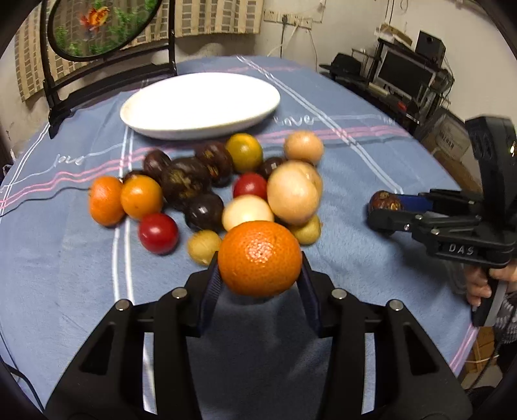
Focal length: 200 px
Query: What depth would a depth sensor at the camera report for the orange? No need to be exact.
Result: 4 inches
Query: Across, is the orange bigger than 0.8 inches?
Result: Yes
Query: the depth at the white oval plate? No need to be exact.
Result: 8 inches
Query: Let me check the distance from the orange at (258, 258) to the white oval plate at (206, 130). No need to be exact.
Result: 6 inches
